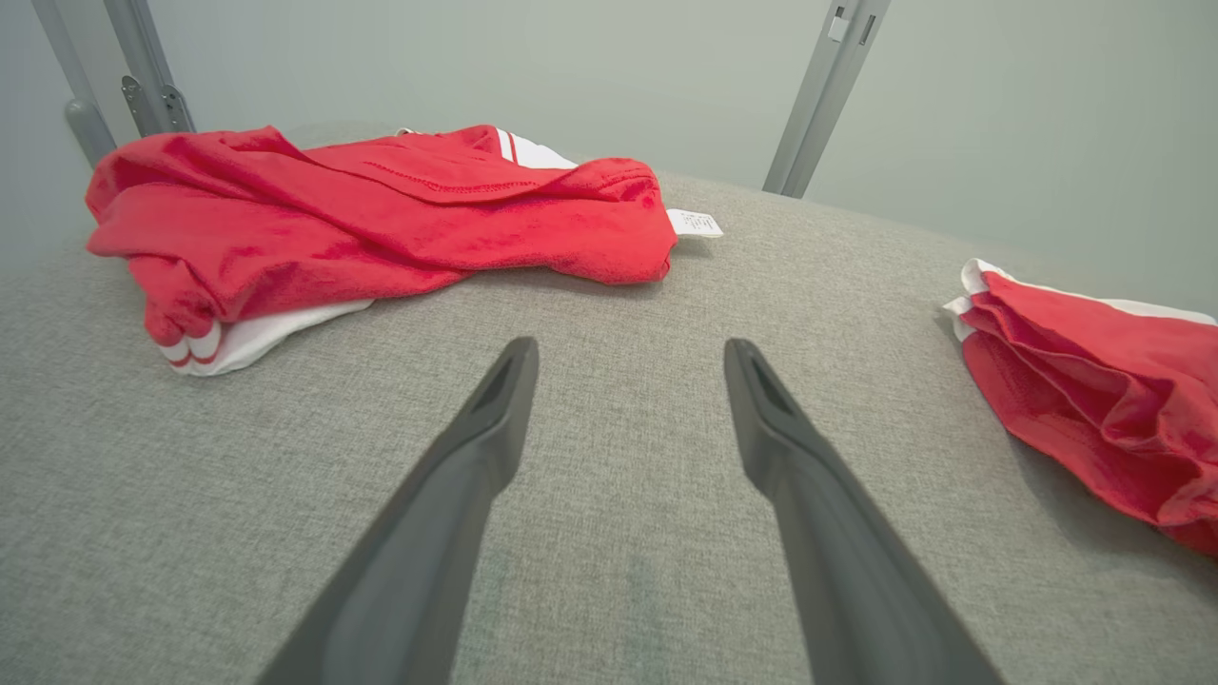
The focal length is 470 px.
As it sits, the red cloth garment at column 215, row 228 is 4.8 centimetres tall.
